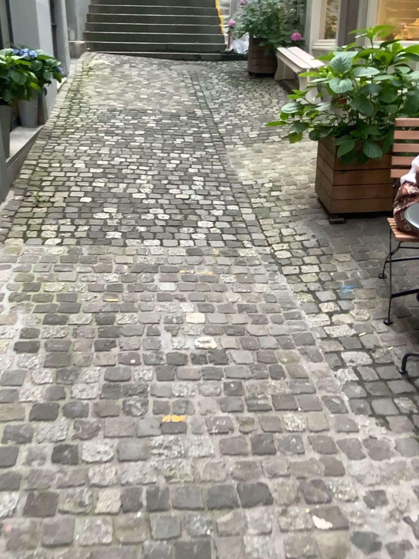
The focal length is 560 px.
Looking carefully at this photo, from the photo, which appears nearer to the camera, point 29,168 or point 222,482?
point 222,482

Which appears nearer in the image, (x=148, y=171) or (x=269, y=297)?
(x=269, y=297)

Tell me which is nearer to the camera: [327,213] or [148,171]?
[327,213]

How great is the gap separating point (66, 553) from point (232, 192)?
3.10 metres

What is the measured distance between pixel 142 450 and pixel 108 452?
0.11 m

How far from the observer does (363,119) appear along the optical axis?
3.31 meters

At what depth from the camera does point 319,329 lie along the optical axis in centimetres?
264

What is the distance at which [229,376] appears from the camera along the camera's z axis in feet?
7.52

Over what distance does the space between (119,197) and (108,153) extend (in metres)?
1.07

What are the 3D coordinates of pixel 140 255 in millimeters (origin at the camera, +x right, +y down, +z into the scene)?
(-403, -138, 3265)

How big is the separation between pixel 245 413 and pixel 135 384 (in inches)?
17.9

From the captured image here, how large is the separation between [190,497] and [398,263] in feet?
6.42

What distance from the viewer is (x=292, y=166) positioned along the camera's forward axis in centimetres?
478

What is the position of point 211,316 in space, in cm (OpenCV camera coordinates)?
(1, 18, 270)

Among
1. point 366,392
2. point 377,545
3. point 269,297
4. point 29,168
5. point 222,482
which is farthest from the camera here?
point 29,168

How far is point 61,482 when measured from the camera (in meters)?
1.76

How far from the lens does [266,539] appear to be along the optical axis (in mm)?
1627

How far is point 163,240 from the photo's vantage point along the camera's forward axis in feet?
11.4

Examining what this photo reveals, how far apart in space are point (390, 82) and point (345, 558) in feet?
8.89

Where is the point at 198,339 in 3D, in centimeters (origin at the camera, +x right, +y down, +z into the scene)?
(-5, 27, 252)

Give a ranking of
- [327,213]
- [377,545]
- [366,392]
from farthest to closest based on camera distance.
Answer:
[327,213] → [366,392] → [377,545]

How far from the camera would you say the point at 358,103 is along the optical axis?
10.7 ft

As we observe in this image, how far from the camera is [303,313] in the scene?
109 inches
